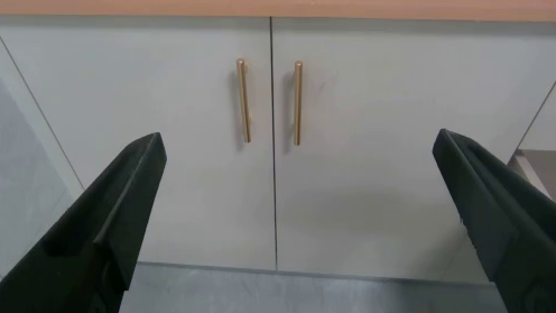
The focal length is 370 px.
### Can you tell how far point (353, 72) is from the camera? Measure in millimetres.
approx. 530 mm

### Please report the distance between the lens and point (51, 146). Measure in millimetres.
approx. 669 mm

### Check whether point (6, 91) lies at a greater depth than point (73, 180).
no

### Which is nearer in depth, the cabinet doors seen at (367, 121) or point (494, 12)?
point (494, 12)

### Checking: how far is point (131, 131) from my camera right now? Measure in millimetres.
approx. 630 mm

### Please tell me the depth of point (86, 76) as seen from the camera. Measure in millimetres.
approx. 561 mm

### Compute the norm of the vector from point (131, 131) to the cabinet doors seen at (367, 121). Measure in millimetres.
approx. 403 mm

